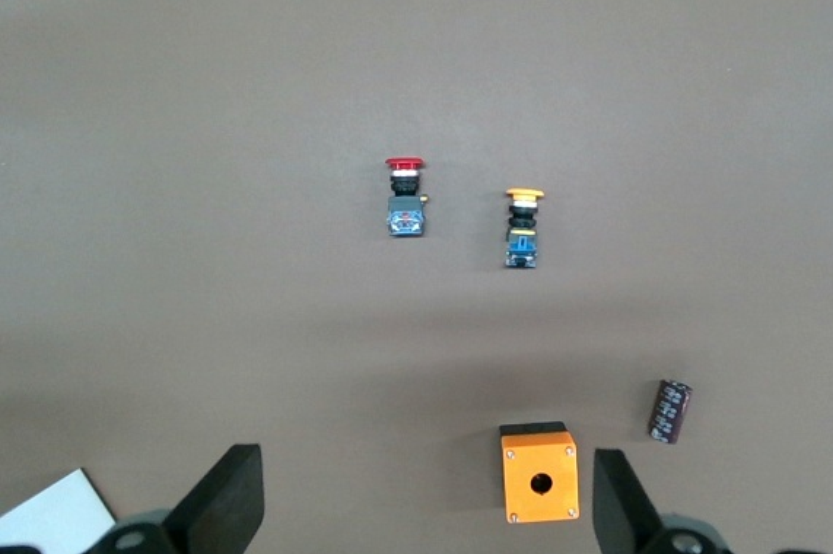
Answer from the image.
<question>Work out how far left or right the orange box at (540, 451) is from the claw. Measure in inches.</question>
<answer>3.3in right</answer>
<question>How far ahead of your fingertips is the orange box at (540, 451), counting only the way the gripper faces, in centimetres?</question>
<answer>37.4cm</answer>
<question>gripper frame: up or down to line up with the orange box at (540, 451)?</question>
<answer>down</answer>
